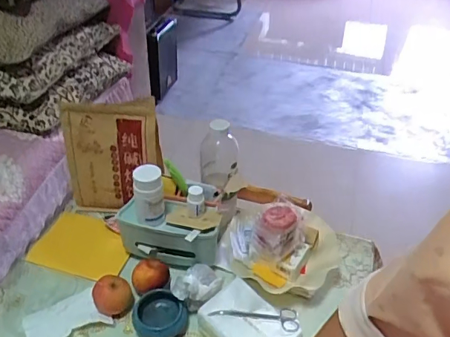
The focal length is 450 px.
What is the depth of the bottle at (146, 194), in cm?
81.8
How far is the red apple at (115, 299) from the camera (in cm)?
81.0
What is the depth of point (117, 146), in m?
0.946
